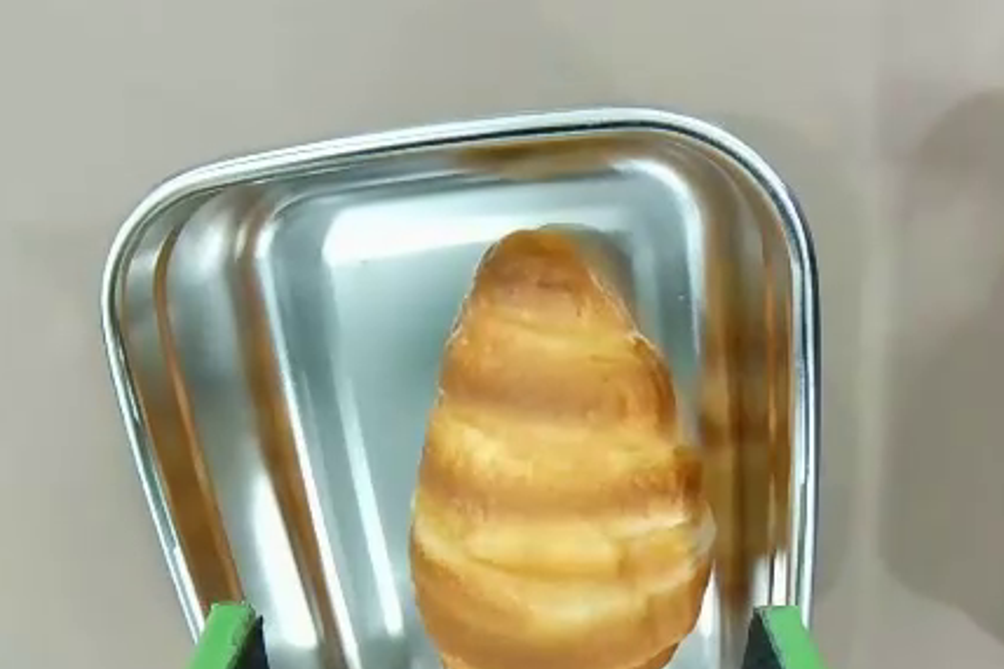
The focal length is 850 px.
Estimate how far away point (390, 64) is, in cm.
18.3
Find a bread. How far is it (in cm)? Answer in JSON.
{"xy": [559, 498], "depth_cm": 16.5}
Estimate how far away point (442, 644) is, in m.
0.181
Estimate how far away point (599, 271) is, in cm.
18.7
